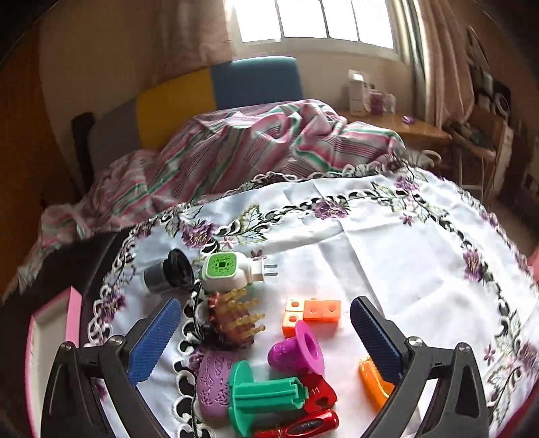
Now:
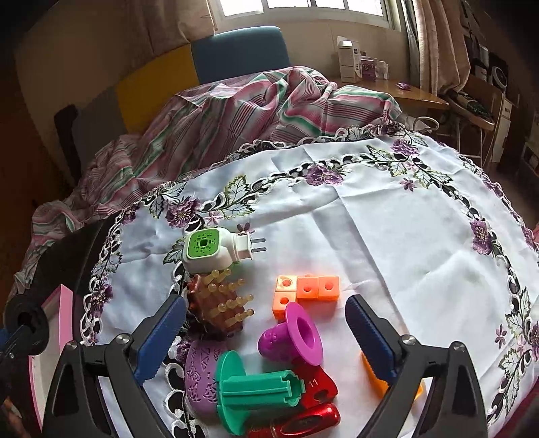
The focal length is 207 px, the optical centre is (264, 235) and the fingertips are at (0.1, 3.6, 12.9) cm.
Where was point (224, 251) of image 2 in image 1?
[240, 273]
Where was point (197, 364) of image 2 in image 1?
[211, 371]
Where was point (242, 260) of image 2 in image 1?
[256, 282]
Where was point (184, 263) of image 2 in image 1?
[202, 282]
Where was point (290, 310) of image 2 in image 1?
[299, 326]
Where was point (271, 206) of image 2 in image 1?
[282, 236]
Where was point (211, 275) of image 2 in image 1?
[230, 293]
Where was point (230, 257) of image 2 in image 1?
[245, 279]
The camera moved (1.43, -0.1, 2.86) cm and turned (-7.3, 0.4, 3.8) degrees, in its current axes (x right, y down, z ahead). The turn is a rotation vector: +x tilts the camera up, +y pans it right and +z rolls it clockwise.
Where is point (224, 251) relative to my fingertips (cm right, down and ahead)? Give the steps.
Same point in image 1: (240, 273)
Lens distortion: small
Corrected for the turn = (240, 273) rotated by (7.3, -0.4, -3.8) degrees = (241, 248)
Parallax in x = 241 - 224 = 17 px
Pixels from centre = 241 - 264 = -23 px
Depth = (focal length · move right - pixels from centre · move ahead) / parallax = (207 · 1.43 - (-23) · 2.86) / 17 = (296.01 - (-65.78)) / 17 = 361.79 / 17 = 21.3 cm
Right of the camera ≈ -4.3 cm
Down from the camera ≈ 1.6 cm
Offset = (right, down, depth) - fingertips = (-4.3, 1.6, 21.3) - (0.1, 3.6, 12.9) = (-4.4, -2.0, 8.4) cm
Would the fingertips close on that exact spot? no
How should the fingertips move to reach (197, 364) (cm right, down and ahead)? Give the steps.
Same point in image 1: (211, 371)
Lens distortion: too large to triangulate
Estimated depth ≈ 14.5 cm
Right of the camera ≈ -5.7 cm
Down from the camera ≈ 10.9 cm
Offset = (right, down, depth) - fingertips = (-5.7, 10.9, 14.5) - (0.1, 3.6, 12.9) = (-5.8, 7.3, 1.6) cm
Would the fingertips close on that exact spot? no
